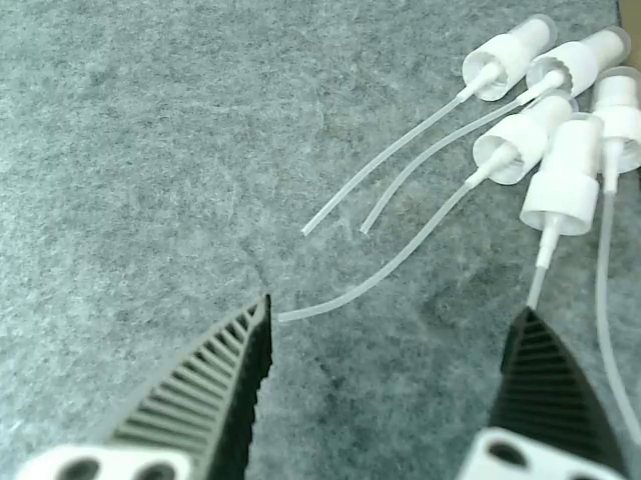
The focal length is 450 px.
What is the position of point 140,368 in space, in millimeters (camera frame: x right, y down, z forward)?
(-64, 44, 162)

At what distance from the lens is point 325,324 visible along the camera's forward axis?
0.16m

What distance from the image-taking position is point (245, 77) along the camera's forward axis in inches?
8.11

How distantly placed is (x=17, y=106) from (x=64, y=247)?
0.264ft

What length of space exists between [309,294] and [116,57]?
0.497 ft

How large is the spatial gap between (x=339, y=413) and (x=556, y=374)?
76 mm

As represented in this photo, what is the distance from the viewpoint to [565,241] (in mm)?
172

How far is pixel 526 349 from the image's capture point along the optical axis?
11.2 cm

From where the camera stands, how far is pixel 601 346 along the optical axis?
6.19 inches

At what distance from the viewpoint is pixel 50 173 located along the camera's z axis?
0.20m

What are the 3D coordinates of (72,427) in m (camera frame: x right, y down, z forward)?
(-0.086, 0.063, 0.157)

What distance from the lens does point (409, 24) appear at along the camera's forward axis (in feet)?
0.70

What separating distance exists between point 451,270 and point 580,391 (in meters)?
0.08

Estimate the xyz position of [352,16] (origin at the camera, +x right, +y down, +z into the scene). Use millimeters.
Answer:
(15, -110, 216)

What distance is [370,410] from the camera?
0.15 m

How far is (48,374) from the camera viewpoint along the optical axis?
16.4 cm

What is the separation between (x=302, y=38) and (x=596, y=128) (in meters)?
0.13

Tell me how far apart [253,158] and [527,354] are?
129mm
